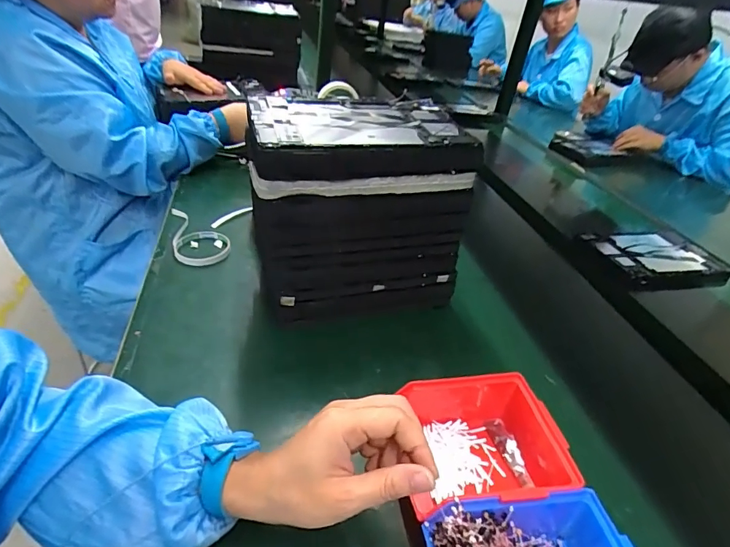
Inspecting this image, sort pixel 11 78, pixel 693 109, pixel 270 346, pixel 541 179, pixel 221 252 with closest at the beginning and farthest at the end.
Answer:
pixel 270 346
pixel 221 252
pixel 11 78
pixel 693 109
pixel 541 179

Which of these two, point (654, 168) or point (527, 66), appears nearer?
point (654, 168)

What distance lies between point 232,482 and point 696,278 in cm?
81.8

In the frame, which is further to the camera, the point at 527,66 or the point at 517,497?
the point at 527,66

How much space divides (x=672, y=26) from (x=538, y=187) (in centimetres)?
68.7

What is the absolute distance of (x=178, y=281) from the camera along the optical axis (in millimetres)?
619

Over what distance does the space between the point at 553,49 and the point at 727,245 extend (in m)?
0.95

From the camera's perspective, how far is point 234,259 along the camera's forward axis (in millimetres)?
658

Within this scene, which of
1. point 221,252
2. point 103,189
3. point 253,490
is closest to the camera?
point 253,490

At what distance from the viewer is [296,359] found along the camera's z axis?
508mm

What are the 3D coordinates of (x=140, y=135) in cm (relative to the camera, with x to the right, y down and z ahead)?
(-45.1, -27.8, 85.7)

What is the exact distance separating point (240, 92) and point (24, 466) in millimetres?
1038

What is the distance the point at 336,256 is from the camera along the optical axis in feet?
1.64

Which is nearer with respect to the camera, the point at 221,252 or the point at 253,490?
the point at 253,490

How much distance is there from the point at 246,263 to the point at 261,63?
0.94 m

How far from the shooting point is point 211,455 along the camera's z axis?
313mm

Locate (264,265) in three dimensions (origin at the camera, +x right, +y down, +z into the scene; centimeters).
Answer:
(-11.5, -1.0, 49.1)

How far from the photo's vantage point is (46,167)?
0.85 metres

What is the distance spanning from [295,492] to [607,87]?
1457mm

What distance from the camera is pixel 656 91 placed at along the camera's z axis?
1198 millimetres

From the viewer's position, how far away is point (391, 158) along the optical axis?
0.44 m

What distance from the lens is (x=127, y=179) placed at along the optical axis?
850 millimetres

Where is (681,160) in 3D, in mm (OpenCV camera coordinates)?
(875, -311, 1182)
